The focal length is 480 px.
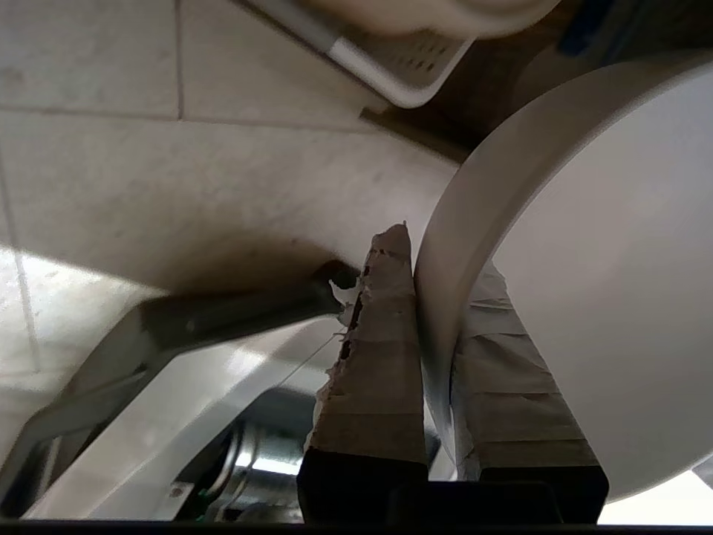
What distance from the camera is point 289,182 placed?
65.3 centimetres

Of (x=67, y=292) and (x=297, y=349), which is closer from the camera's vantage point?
(x=297, y=349)

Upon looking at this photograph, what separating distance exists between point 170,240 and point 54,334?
0.188 meters

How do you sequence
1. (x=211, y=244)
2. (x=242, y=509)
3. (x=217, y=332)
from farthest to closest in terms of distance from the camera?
(x=211, y=244), (x=242, y=509), (x=217, y=332)

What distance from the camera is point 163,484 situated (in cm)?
48.4

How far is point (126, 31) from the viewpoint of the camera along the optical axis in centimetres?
52.6

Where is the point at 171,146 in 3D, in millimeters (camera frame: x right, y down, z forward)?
(-216, -143, 586)

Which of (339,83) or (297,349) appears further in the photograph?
(339,83)

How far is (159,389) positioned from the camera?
0.459m

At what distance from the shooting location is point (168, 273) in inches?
25.60

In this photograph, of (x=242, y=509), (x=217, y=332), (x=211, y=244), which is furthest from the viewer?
(x=211, y=244)

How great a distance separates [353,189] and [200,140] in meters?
0.210

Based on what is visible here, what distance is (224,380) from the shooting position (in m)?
0.464

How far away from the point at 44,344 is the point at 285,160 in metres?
0.384

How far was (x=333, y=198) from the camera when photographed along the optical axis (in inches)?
26.96

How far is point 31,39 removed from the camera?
0.502 metres

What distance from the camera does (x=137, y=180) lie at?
23.23 inches

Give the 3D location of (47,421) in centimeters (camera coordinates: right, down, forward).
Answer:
(-28.9, 14.5, 46.8)

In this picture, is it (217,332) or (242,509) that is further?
(242,509)

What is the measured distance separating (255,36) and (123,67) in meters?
0.147

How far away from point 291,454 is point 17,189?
42.0cm

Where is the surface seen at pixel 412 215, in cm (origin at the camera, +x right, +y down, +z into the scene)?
(8.7, -7.8, 73.9)

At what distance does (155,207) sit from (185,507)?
0.348 meters
